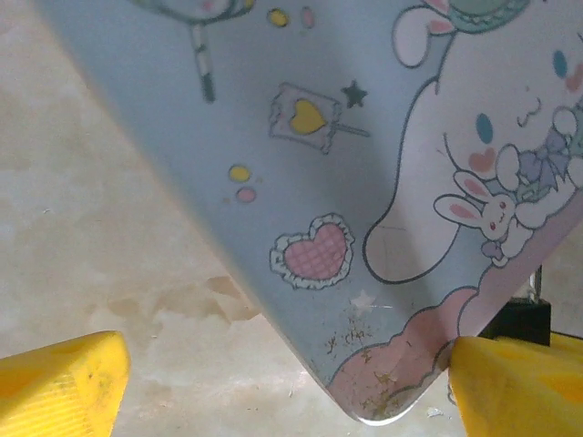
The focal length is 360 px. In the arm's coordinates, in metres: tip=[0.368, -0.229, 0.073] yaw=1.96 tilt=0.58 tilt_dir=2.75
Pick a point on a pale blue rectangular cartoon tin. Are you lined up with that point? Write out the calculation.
Pale blue rectangular cartoon tin: pixel (373, 157)
Where the gripper would land: (288, 352)
Gap right in the picture: about 0.012 m
Gap up in the picture: about 0.049 m
Picture right, in the arm's axes = (cos(yaw), sin(yaw)) = (cos(1.96), sin(1.96)) = (-0.379, 0.925)
Picture up, in the arm's axes = (-sin(yaw), cos(yaw)) = (-0.925, -0.379)
Move = gap right * picture right + gap up * picture up = 0.012 * (-0.379, 0.925) + 0.049 * (-0.925, -0.379) = (-0.050, -0.007) m
Target = tip + move = (0.368, -0.229) + (-0.050, -0.007) = (0.318, -0.236) m
Distance to move = sqrt((-0.050)^2 + (-0.007)^2) = 0.050 m
Lined up (within 0.02 m)? 0.050 >= 0.02, so no
